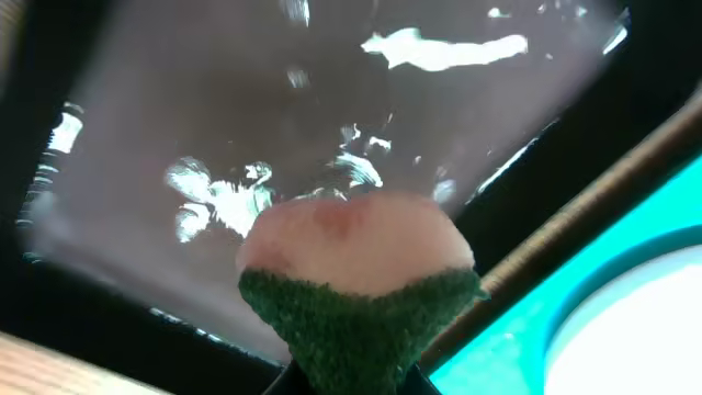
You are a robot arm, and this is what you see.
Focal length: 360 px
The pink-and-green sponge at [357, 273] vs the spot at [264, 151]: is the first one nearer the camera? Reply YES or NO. YES
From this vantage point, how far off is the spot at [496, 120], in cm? 15.8
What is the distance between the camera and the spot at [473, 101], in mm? 154
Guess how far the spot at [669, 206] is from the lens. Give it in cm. 18.1
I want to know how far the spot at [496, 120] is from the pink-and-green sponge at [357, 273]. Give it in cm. 11.9
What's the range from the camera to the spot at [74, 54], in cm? 13.5
